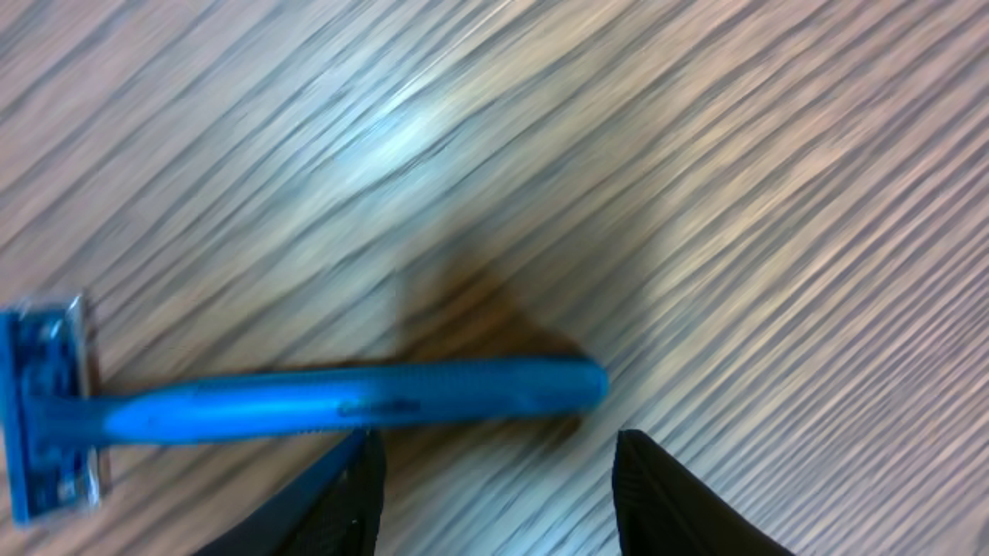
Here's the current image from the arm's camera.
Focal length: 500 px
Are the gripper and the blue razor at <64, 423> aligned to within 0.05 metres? no
